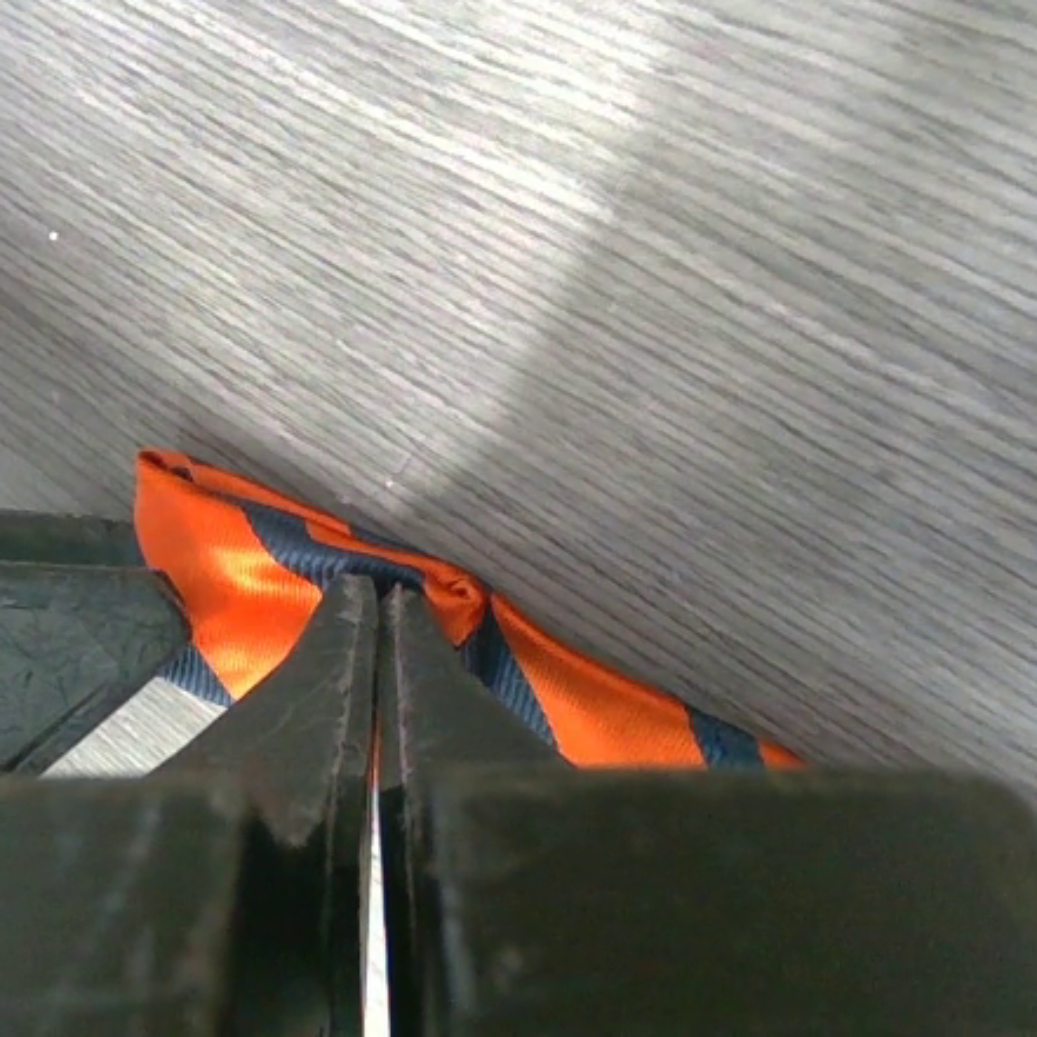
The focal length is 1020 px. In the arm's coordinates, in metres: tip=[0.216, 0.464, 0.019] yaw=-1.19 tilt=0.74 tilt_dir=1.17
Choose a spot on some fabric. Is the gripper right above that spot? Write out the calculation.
Fabric: pixel (248, 553)
Going straight down, the gripper lands at: (409, 586)
Gap right in the image: about -0.019 m
Gap up in the image: about 0.006 m
Image right, in the arm's axes = (cos(yaw), sin(yaw)) = (cos(-1.19), sin(-1.19)) = (0.372, -0.928)
Image up, in the arm's axes = (-sin(yaw), cos(yaw)) = (0.928, 0.372)
Move = gap right * image right + gap up * image up = -0.019 * (0.372, -0.928) + 0.006 * (0.928, 0.372) = (-0.001, 0.020) m
Target = tip + move = (0.216, 0.464) + (-0.001, 0.020) = (0.215, 0.484) m
Distance to move = sqrt((-0.001)^2 + 0.020^2) = 0.02002 m
Lined up (within 0.02 m)? 0.02002 >= 0.02, so no
